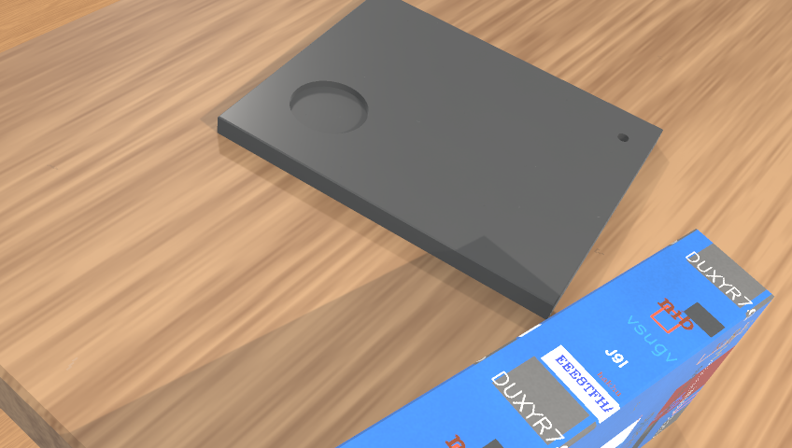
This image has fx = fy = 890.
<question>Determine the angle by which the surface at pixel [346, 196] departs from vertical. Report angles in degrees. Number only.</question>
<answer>0</answer>
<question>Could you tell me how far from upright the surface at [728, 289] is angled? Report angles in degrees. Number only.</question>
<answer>90</answer>
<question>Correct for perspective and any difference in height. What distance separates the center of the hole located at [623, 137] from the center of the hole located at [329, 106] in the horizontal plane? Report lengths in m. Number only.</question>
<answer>0.124</answer>
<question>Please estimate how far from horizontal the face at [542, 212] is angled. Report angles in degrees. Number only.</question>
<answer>0</answer>
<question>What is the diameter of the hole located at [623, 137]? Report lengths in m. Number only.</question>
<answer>0.005</answer>
